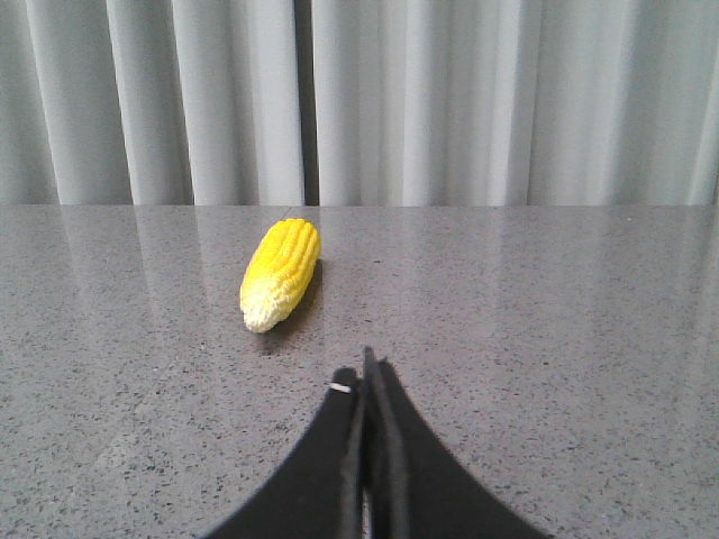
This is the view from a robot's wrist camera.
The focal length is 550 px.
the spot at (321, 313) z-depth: 0.42 metres.
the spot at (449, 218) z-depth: 0.68 metres.
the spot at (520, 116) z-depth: 0.69 metres.
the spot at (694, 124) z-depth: 0.69 metres.
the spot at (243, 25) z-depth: 0.71 metres.
